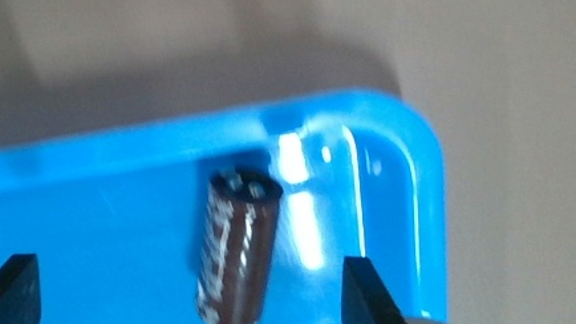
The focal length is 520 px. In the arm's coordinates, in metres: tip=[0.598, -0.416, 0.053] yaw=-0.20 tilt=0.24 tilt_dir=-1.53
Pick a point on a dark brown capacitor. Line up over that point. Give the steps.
Dark brown capacitor: at (243, 197)
Going straight down, the gripper lands at: (190, 193)
Offset right in the picture ≈ 0.020 m
Offset up in the picture ≈ 0.011 m
Picture right, in the arm's axes = (cos(yaw), sin(yaw)) = (cos(-0.20), sin(-0.20)) = (0.980, -0.199)
Picture up, in the arm's axes = (-sin(yaw), cos(yaw)) = (0.199, 0.980)
Move = offset right × picture right + offset up × picture up = 0.020 × (0.980, -0.199) + 0.011 × (0.199, 0.980) = (0.022, 0.007) m
Goal = tip + move = (0.598, -0.416) + (0.022, 0.007) = (0.620, -0.409) m
Distance to move = √(0.022² + 0.007²) = 0.023 m
Lined up before the move (within 0.02 m)? 0.023 ≥ 0.02, so no
